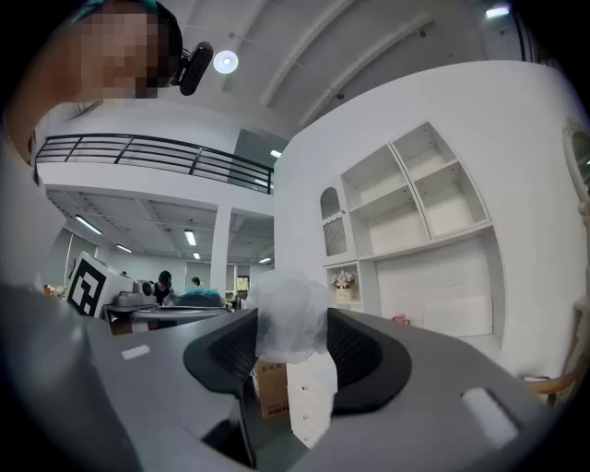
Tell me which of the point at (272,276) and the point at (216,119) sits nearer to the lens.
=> The point at (272,276).
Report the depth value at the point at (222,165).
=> About 2.48 m.
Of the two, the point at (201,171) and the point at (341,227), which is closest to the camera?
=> The point at (341,227).
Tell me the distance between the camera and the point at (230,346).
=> About 0.06 m.
